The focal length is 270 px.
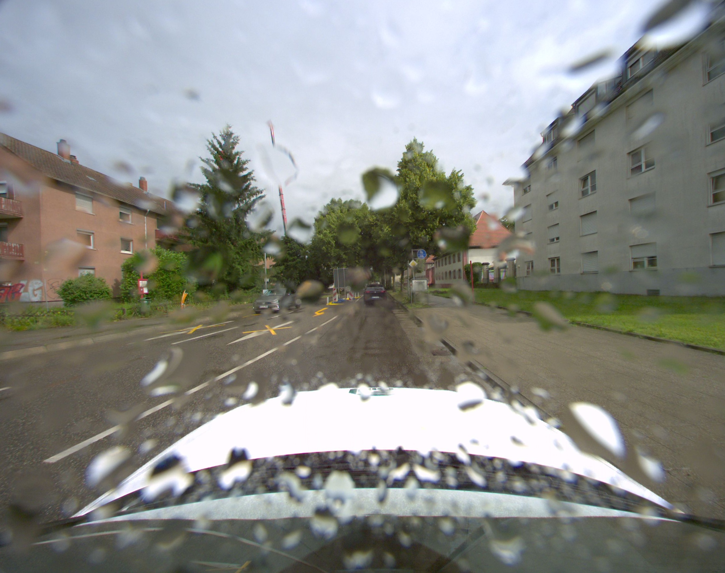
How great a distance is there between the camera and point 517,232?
1128 inches

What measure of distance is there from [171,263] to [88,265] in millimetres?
5549

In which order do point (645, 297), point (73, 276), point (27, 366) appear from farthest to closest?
1. point (73, 276)
2. point (645, 297)
3. point (27, 366)

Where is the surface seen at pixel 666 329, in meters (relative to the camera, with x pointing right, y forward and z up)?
(6.76, 6.13, -1.00)

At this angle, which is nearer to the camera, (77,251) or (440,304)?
(440,304)

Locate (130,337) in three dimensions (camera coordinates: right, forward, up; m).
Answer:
(-7.69, 8.81, -1.68)

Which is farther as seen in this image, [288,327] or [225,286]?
[225,286]

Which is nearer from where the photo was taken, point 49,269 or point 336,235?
point 49,269

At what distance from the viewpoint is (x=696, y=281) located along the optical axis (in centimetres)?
1271

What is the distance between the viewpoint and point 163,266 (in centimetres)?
2205

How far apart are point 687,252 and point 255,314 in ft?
71.9

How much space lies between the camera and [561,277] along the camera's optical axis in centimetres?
2204

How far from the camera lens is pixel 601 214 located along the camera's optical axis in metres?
17.9

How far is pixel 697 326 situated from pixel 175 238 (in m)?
36.4

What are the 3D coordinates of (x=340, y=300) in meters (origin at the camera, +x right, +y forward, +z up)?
(-2.30, 22.82, -1.29)

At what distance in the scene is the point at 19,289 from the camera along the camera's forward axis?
1820cm

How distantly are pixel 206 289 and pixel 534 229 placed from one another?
1273 inches

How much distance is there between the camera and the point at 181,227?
2581 centimetres

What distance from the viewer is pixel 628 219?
16033 millimetres

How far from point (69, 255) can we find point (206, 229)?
10275mm

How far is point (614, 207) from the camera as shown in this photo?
16911 mm

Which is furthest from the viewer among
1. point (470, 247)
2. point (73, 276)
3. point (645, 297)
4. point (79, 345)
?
point (470, 247)

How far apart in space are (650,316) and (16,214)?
109 feet
